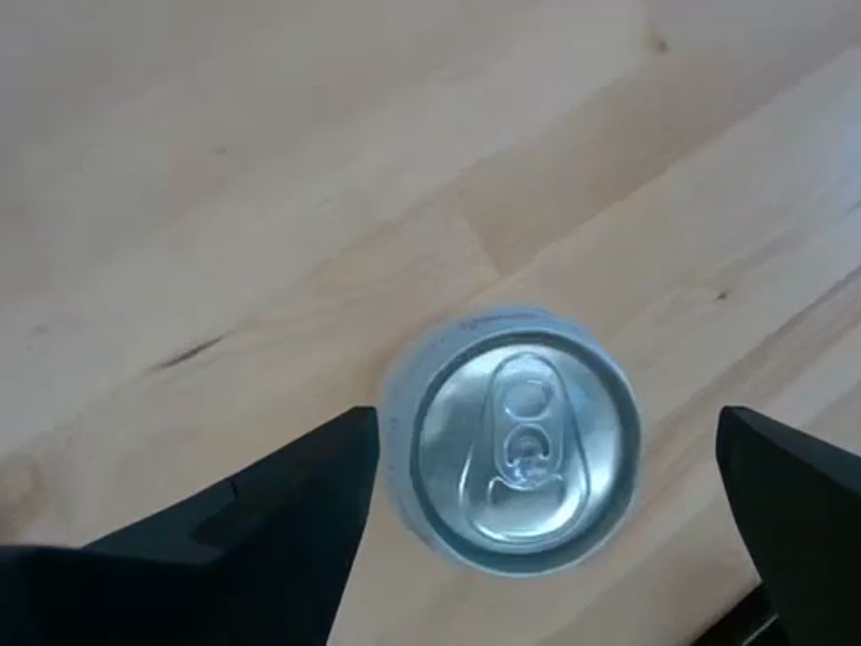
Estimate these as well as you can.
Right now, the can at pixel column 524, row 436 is 0.019 m from the gripper tips.
